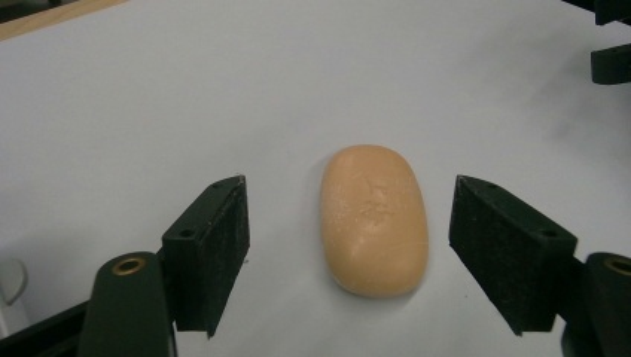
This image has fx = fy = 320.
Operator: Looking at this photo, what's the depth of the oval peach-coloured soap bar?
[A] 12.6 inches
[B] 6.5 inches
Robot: B
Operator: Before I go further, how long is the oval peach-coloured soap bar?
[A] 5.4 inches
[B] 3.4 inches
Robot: B
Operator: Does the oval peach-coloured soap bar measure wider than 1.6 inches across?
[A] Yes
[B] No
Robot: A
